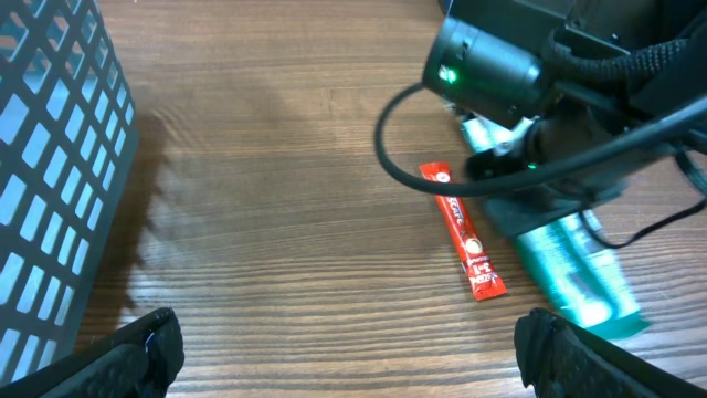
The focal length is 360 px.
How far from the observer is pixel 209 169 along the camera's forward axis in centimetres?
37.4

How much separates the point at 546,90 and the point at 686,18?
2.05 inches

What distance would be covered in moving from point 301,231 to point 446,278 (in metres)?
0.149

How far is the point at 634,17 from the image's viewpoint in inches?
5.91

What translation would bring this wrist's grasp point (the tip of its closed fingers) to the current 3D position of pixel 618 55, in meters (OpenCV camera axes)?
(0.110, -0.094, 0.052)

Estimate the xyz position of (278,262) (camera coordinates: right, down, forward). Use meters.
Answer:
(-0.070, 0.058, 0.335)

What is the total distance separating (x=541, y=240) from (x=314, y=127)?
0.878ft

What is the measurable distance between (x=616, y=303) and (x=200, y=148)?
0.433 metres

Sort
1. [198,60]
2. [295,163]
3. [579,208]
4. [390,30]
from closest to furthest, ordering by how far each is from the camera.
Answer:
[579,208]
[295,163]
[198,60]
[390,30]

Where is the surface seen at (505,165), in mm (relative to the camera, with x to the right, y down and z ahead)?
(108, -25, 254)

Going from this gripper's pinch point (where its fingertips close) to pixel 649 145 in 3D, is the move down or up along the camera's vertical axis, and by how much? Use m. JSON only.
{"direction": "up", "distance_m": 0.056}

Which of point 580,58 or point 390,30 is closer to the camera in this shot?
point 580,58

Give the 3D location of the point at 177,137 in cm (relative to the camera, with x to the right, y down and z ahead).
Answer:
(-19.3, -6.8, 38.9)

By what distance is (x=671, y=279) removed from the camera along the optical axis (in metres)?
0.378

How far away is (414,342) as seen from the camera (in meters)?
0.316

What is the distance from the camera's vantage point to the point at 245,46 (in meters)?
0.470

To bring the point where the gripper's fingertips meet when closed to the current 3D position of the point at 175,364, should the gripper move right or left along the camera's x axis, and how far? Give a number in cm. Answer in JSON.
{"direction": "left", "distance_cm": 4.6}

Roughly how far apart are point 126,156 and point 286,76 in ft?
0.685

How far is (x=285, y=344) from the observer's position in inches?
11.90

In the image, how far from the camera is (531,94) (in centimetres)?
17.0

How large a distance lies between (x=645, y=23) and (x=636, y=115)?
0.125 feet

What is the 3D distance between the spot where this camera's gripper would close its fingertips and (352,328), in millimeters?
234

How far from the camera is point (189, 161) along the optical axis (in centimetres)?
37.6

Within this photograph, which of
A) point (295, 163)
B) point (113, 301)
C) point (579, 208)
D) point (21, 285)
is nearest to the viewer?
point (21, 285)

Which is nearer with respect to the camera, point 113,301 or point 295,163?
point 113,301

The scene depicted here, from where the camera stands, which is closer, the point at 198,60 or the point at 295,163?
the point at 295,163

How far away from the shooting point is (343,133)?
420 millimetres
